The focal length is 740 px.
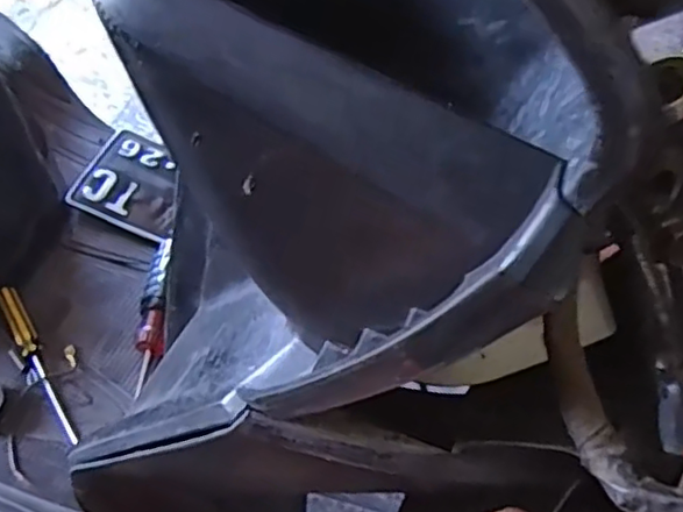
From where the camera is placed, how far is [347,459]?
9.53 inches

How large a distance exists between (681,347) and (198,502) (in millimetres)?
261

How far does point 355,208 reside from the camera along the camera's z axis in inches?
6.68

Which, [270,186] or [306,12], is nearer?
[270,186]

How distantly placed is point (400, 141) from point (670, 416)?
88mm

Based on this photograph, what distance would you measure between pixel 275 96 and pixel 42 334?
19.15 inches

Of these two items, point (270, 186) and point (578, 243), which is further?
point (270, 186)

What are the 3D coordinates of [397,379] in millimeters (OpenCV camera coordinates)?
(14, 31, 184)

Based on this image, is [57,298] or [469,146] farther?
[57,298]

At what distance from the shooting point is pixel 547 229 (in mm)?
149

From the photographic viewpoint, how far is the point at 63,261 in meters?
0.62

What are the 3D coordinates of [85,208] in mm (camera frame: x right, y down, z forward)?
(-231, -43, 661)

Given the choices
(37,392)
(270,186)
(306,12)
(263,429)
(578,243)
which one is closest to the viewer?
(578,243)

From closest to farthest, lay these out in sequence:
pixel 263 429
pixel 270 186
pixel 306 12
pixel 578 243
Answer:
pixel 578 243, pixel 270 186, pixel 263 429, pixel 306 12

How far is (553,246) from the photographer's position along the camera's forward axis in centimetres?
15.0

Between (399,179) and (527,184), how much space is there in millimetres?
26

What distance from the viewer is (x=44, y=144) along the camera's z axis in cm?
67.2

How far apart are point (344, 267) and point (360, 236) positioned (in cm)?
1.4

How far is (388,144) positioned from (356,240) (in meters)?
0.03

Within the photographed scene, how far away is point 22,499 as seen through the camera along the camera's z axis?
51.1cm

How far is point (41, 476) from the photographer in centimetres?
51.7

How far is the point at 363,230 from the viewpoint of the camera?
0.17 metres

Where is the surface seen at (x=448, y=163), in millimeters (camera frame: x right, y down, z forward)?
(22, -19, 154)
